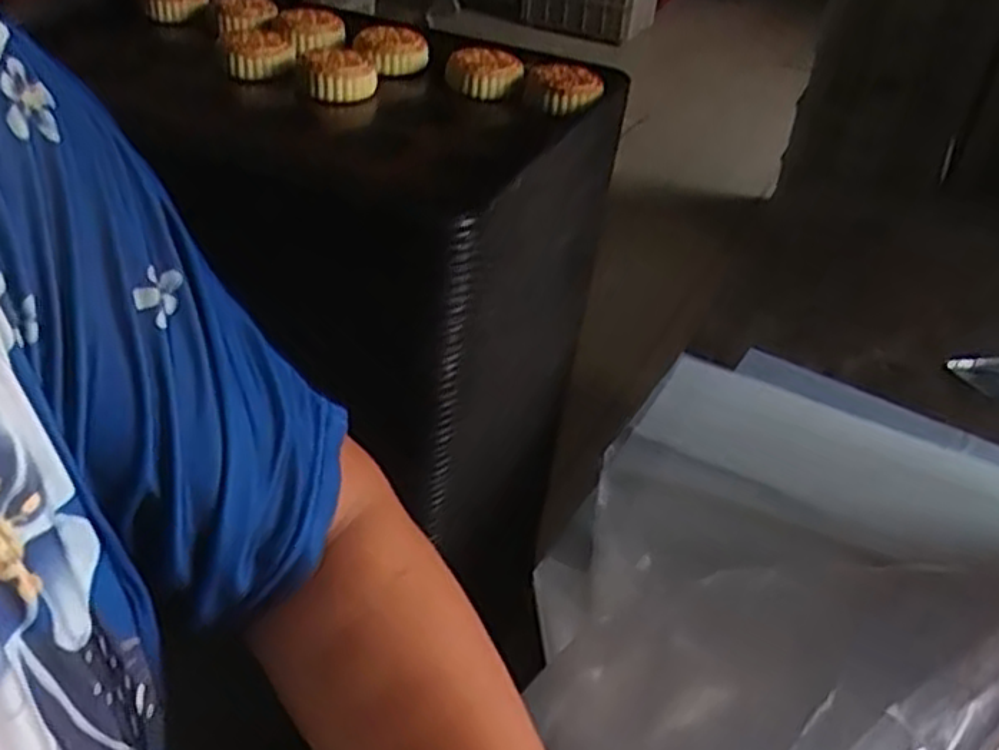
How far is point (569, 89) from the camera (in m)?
0.881
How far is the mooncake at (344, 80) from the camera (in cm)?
89.2
